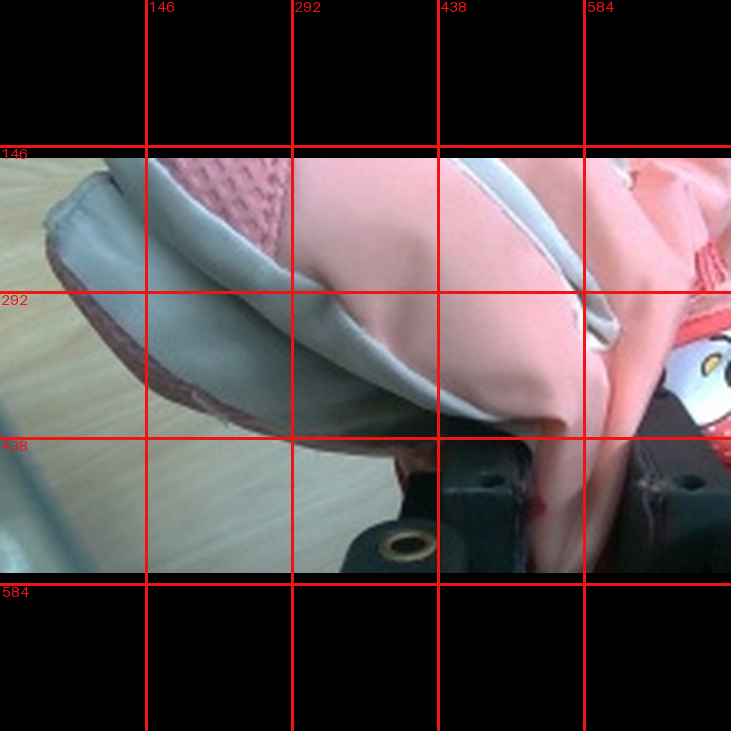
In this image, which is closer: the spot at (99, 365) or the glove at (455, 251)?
the glove at (455, 251)
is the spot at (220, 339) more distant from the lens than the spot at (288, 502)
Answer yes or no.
no
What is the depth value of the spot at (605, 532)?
3.4 in
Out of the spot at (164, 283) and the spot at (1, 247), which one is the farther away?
the spot at (1, 247)
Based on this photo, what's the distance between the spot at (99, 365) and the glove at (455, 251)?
12.7 in
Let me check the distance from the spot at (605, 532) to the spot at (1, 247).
15.3 in
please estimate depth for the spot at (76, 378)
14.3 in
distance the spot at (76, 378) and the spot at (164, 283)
12.0 in
